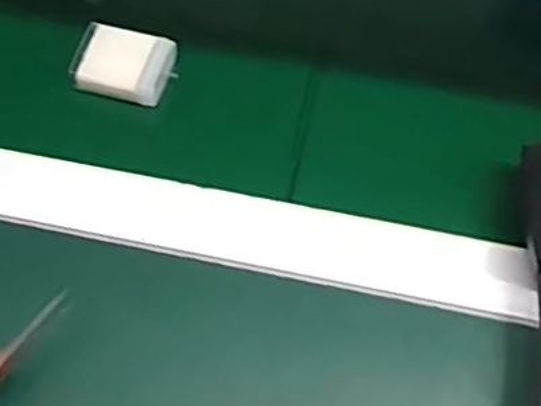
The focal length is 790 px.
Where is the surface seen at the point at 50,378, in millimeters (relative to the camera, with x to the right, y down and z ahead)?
(-112, 90, 400)

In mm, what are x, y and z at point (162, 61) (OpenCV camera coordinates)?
(-63, -82, 456)

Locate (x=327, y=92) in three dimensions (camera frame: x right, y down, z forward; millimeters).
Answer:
(33, -65, 468)

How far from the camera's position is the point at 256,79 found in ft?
1.618

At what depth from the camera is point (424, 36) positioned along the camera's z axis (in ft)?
5.184

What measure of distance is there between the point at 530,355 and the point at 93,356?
0.220 meters

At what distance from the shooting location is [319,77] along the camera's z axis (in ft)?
1.547

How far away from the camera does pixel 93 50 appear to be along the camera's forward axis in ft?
1.508

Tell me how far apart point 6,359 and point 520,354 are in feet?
0.801

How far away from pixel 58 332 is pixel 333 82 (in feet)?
0.695

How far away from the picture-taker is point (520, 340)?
394 millimetres

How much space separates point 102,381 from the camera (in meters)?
0.409

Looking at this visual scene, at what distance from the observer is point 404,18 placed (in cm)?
159.0

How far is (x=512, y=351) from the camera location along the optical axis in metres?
0.395

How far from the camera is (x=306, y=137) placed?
463mm
